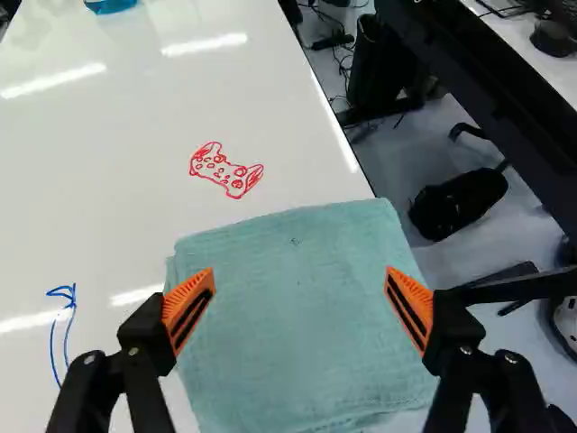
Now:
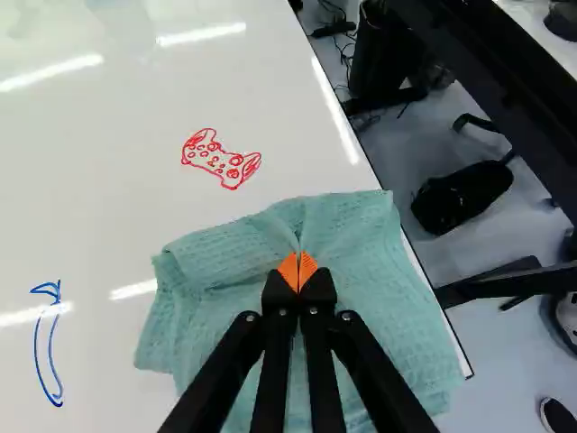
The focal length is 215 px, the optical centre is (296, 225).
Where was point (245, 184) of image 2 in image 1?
[249, 194]
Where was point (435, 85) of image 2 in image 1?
[431, 95]
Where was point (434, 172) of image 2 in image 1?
[430, 180]
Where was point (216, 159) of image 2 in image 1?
[222, 170]
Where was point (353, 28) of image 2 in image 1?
[352, 41]
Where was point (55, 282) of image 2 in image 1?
[71, 285]
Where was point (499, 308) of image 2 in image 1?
[498, 313]
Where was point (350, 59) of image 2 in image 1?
[348, 70]
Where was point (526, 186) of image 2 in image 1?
[523, 192]
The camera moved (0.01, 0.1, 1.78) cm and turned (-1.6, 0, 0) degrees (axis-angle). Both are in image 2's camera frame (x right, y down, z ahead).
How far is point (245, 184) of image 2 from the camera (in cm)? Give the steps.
Match in image 1: (249, 194)
Lens distortion: small
Corrected for the turn = (249, 194) rotated by (1.6, 0, 0) degrees = (249, 188)
Shift in x = 249 - 245 = 4 px, too small to triangulate
Estimated depth ≈ 24.9 cm
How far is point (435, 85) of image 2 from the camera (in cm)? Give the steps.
Match in image 1: (431, 95)
Lens distortion: small
Corrected for the turn = (431, 95) rotated by (1.6, 0, 0) degrees = (433, 87)
Shift in x = 433 - 435 = -2 px, too small to triangulate
Estimated depth ≈ 131.9 cm
